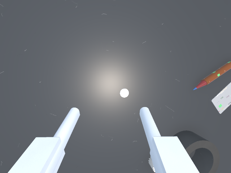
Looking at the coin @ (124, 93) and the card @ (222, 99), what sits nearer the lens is the coin.
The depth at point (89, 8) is 235mm.
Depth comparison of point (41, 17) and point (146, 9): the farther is point (146, 9).
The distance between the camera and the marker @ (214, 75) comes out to 279mm.
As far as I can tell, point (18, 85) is 224mm from the camera.
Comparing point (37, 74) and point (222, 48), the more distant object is point (222, 48).
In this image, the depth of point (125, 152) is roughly 273mm.
